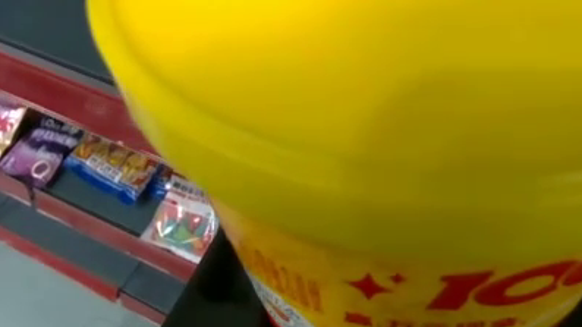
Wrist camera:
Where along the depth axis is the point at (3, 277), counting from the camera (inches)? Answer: 52.0 in
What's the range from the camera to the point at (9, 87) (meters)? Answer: 0.430 m
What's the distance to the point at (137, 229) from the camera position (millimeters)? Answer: 780 mm
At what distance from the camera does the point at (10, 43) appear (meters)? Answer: 0.422 m
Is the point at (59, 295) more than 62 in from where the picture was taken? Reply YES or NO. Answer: NO
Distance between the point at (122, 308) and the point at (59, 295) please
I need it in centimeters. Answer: 17.8 cm
